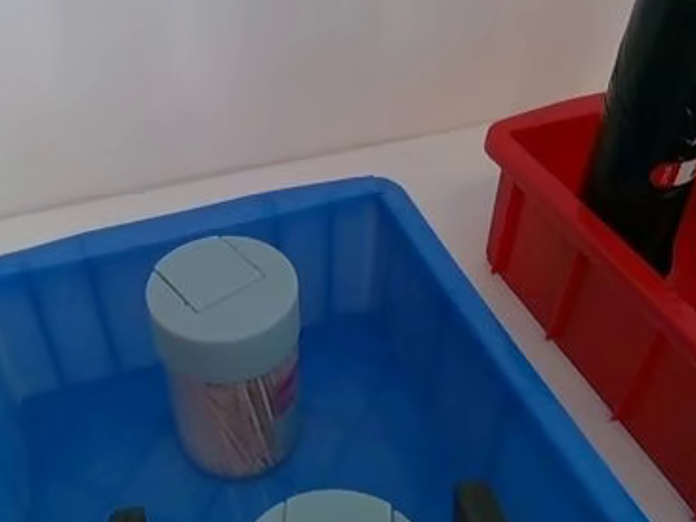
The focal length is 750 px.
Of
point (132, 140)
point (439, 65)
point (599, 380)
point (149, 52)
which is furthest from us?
point (439, 65)

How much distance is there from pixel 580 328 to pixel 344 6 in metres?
0.195

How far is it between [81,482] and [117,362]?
0.051 m

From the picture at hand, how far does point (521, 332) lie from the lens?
1.136 feet

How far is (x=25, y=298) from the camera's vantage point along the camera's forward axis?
25.8 centimetres

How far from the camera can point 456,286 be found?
26.1cm

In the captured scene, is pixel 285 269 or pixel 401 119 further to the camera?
pixel 401 119

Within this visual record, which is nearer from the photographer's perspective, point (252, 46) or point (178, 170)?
point (252, 46)

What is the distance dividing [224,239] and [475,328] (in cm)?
8.7

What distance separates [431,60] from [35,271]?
0.261m

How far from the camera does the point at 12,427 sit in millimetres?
254

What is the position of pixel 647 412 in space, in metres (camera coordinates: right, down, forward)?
(0.111, 0.057, 0.290)

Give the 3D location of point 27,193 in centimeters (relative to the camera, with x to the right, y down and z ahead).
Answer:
(-16.7, -3.5, 37.7)

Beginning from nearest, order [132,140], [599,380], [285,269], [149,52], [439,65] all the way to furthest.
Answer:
[285,269], [599,380], [149,52], [132,140], [439,65]

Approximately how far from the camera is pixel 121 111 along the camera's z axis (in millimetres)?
369

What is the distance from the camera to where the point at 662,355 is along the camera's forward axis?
274 mm

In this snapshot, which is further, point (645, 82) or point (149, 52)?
point (149, 52)

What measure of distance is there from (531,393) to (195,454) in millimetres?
119

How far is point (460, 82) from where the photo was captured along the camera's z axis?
44.7 centimetres

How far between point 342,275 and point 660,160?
0.418 feet

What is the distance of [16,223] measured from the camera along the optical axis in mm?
378

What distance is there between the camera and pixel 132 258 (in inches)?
10.50

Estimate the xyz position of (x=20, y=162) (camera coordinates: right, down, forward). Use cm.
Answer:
(-16.5, -5.0, 36.4)
